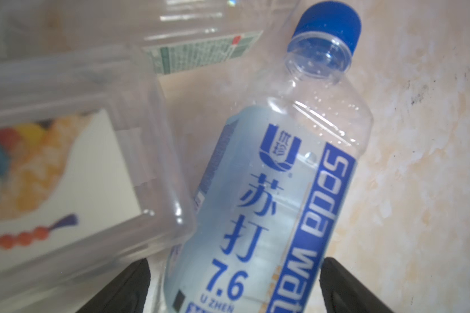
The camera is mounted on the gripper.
[request] With y pointing up, when moving the mouse from the blue cap near 331,17 to the bottle near 242,273, is the vertical offset positive or negative?
[reply] negative
[request] If a crop box centered on the blue cap near 331,17 were slid until it was centered on the bottle near 242,273, would it slide right or left?
[reply] left
[request] If this image were projected onto a thin screen and watched from behind the screen, would the bottle near 242,273 appear to the left or right of the blue cap near 331,17?
[reply] right
